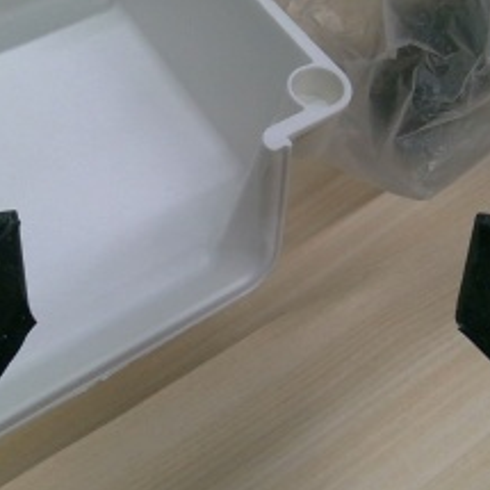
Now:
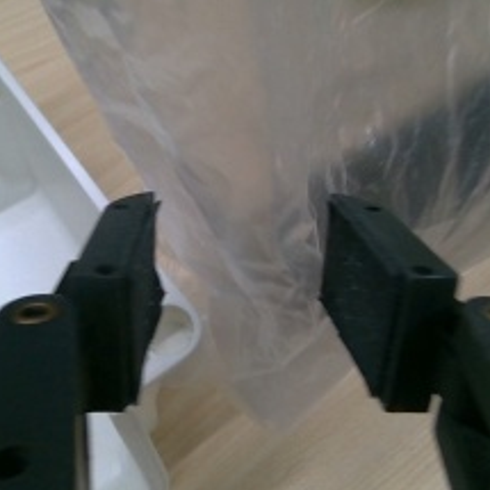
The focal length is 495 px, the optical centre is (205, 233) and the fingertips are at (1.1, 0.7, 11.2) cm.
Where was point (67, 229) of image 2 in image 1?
[151, 46]
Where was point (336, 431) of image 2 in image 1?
[411, 247]
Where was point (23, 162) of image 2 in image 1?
out of view
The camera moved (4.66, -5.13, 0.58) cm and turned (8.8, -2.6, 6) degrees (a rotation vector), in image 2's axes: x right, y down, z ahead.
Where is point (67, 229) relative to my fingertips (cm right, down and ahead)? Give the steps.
Match in image 1: (151, 46)
Lens distortion: small
Without the rotation = (151, 46) rotated by (-8.8, 2.6, -6) degrees = (161, 134)
Shift in y = 134 - 229 = -95 px
Pixels from centre = 134 - 233 = -99 px
Depth = (focal length * move down - pixels from centre * move ahead) / shift = (495 * (-5.13) - (-99) * 0.58) / (-95) = (-2539.35 - (-57.42)) / (-95) = -2481.93 / (-95) = 26.1 cm
Right of the camera = (x - centre x) * depth / focal length = (67 - 205) * 26.1 / 495 = -7.3 cm
Down from the camera = (y - centre y) * depth / focal length = (229 - 233) * 26.1 / 495 = -0.2 cm
Offset = (right, down, depth) - fingertips = (-7.3, -0.2, 26.1) - (1.1, 0.7, 11.2) = (-8.4, -0.9, 14.9) cm
If I closed now, would that point be between the fingertips? no
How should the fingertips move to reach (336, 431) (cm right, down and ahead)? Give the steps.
Match in image 1: (411, 247)
Lens distortion: small
Without the rotation = (411, 247) rotated by (-8.8, 2.6, -6) degrees = (445, 301)
Shift in y = 301 - 431 = -130 px
Pixels from centre = 301 - 233 = 68 px
Depth = (focal length * move down - pixels from centre * move ahead) / shift = (495 * (-5.13) - 68 * 0.58) / (-130) = (-2539.35 - 39.44) / (-130) = -2578.79 / (-130) = 19.8 cm
Right of the camera = (x - centre x) * depth / focal length = (336 - 205) * 19.8 / 495 = 5.2 cm
Down from the camera = (y - centre y) * depth / focal length = (431 - 233) * 19.8 / 495 = 7.9 cm
Offset = (right, down, depth) - fingertips = (5.2, 7.9, 19.8) - (1.1, 0.7, 11.2) = (4.1, 7.2, 8.6) cm
If I closed now, would that point be between the fingertips? no
